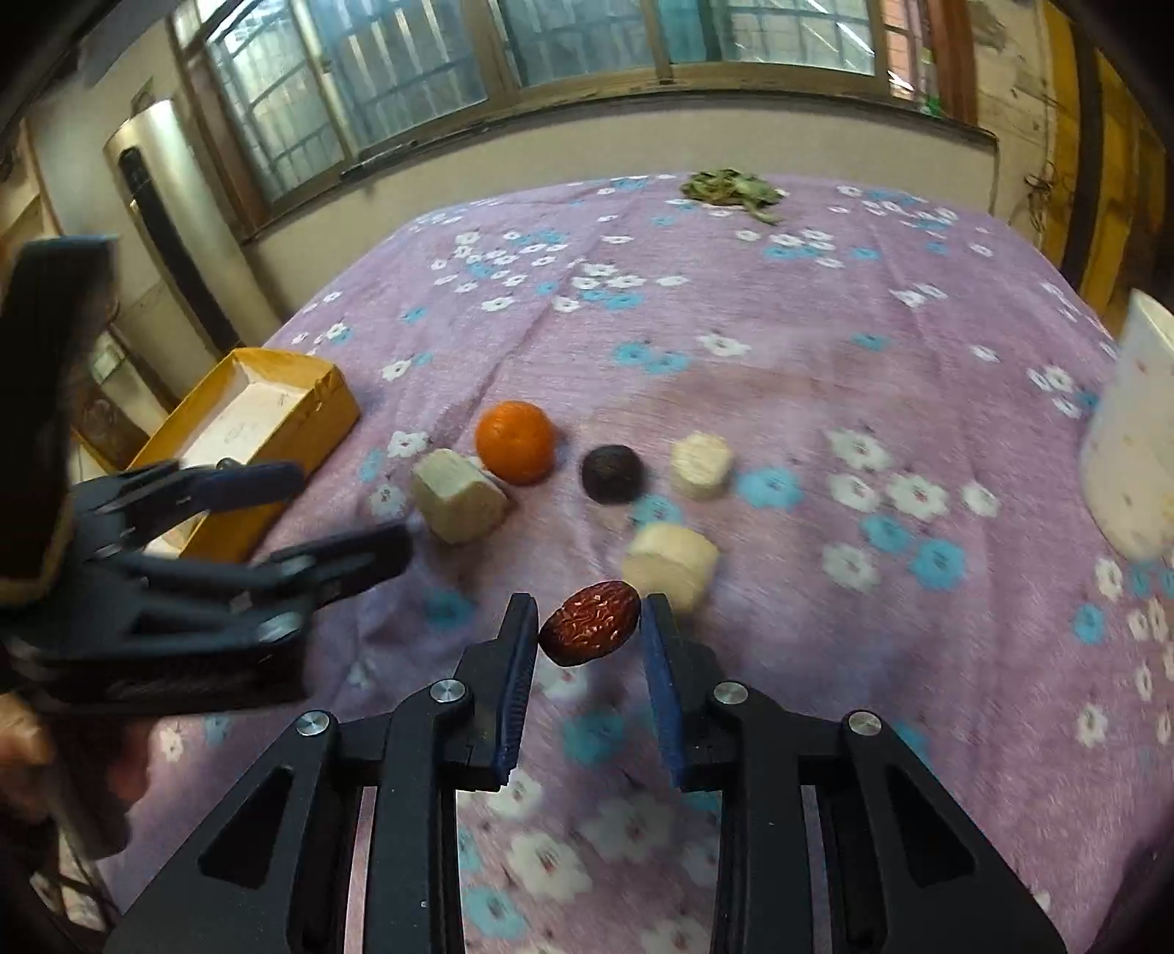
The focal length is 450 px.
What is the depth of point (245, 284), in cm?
134.8
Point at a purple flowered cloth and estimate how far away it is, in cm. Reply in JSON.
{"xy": [899, 376], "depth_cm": 19.0}
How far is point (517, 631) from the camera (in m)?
0.101
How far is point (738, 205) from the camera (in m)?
0.375
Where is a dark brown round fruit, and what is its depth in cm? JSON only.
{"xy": [613, 472], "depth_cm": 17.0}
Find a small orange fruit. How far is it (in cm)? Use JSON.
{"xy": [515, 435], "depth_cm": 18.1}
